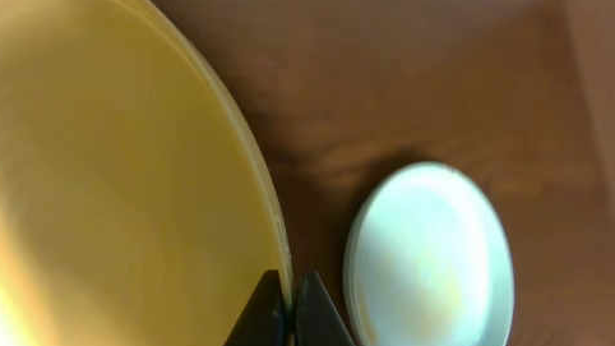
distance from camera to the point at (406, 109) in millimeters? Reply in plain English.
The scene depth at the point at (406, 109) is 412 millimetres.
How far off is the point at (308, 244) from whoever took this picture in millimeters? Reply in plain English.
As far as I can tell, the point at (308, 244) is 316 millimetres from the camera.
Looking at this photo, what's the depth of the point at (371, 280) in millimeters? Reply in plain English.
The picture puts the point at (371, 280) at a depth of 334 millimetres.
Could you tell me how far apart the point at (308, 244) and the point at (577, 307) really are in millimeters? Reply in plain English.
The point at (308, 244) and the point at (577, 307) sit about 380 millimetres from each other.
